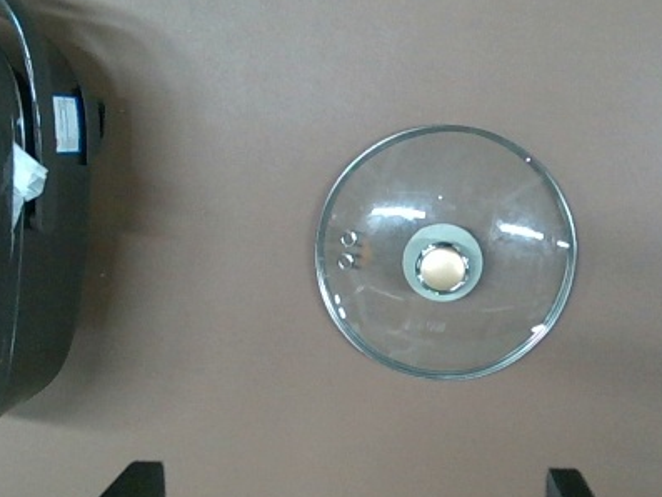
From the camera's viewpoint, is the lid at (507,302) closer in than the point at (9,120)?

nope

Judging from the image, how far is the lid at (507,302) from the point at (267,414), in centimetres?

26.1 centimetres

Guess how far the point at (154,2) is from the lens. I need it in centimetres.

About 60.3 centimetres from the camera.

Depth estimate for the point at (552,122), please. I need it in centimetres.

The depth is 56.4 centimetres.

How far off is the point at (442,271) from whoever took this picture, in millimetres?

It's about 545 millimetres away.

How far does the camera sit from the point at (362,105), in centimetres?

The depth is 58.8 centimetres.

